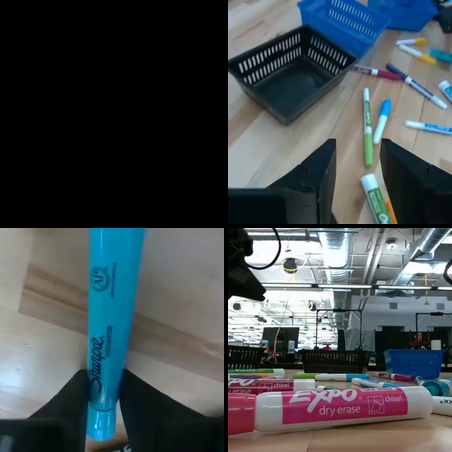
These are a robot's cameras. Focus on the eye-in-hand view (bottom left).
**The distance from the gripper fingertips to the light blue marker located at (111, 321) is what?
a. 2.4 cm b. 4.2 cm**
b. 4.2 cm

